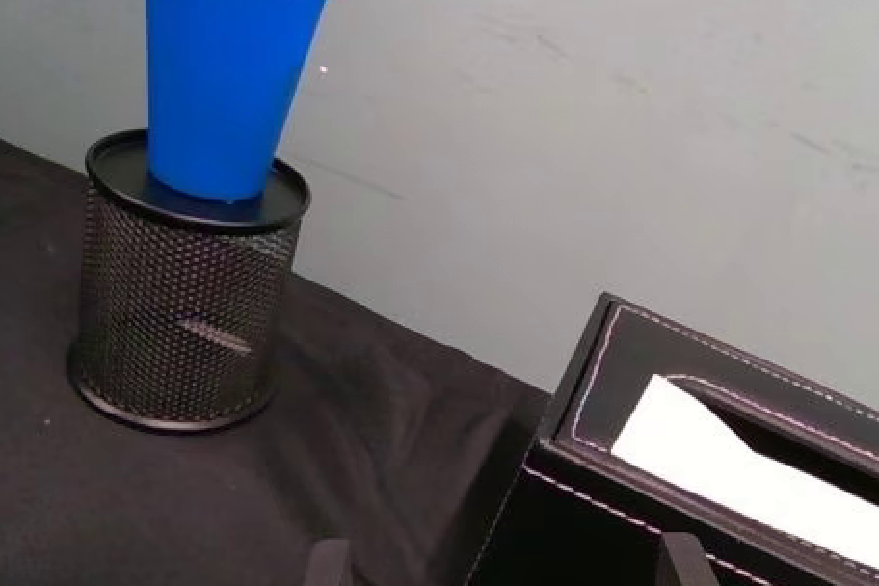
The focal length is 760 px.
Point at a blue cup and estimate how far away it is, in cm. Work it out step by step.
Pixel: (230, 12)
Endpoints: (150, 51), (291, 97)
Size in the image = sqrt((291 - 150)**2 + (97 - 51)**2) = 148 px
True size ~ 5.0 cm
Depth = focal length * true size / size in the image = 760 * 5.0 / 148 = 25.7 cm
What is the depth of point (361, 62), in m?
0.687
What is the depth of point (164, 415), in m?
0.304
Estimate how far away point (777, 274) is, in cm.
65.0
